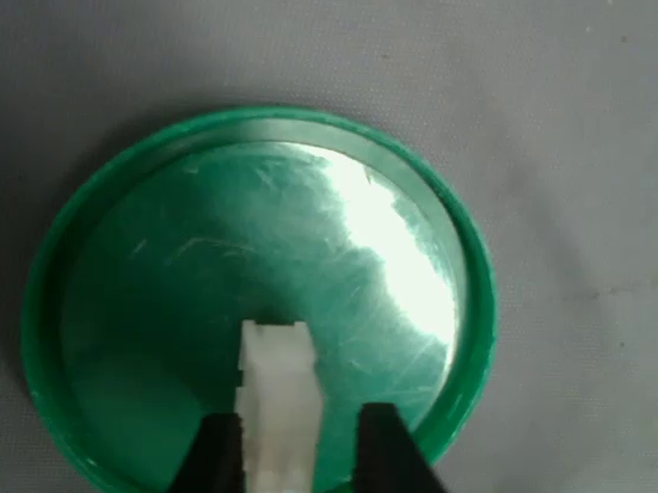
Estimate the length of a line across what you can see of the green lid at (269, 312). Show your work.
Actual size ≈ 8.8 cm
Opposite edges: (61, 452), (450, 192)
Apparent size = √((450 − 61)² + (452 − 192)²) = 468 px
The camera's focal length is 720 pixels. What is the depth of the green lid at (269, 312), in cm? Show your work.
Depth = focal length × actual size / apparent size = 720 × 8.8 / 468 = 13.5 cm
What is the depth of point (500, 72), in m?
0.126
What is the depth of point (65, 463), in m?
0.147
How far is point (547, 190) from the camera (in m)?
0.134
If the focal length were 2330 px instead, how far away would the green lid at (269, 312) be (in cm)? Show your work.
Depth = focal length × actual size / apparent size = 2330 × 8.8 / 468 = 43.8 cm
